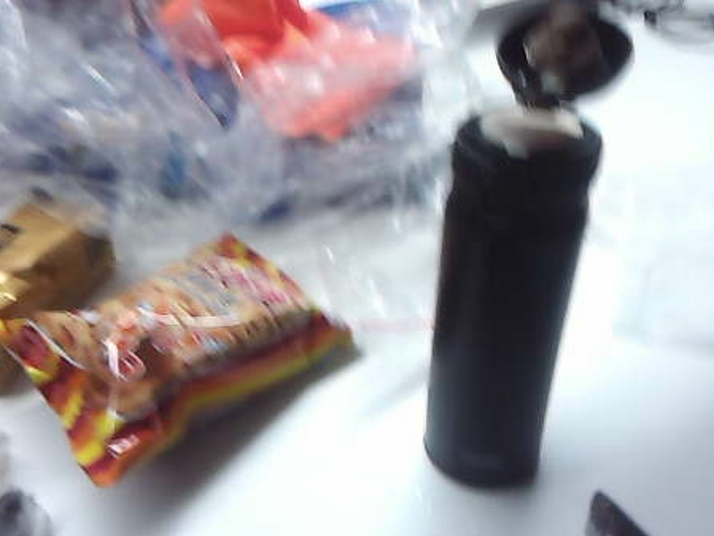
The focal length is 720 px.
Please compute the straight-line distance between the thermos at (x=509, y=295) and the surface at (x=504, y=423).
Just about 81 mm.
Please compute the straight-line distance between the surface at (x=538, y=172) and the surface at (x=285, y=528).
Just about 221 mm.
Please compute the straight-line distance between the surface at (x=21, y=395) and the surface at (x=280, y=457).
Just about 168 mm.
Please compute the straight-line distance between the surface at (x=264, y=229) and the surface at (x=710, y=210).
Just about 373 mm.
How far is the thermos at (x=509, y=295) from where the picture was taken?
Close to 308 mm.
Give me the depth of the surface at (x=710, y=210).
Roughly 605 mm.
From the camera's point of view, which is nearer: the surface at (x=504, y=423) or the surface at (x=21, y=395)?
The nearer one is the surface at (x=504, y=423).
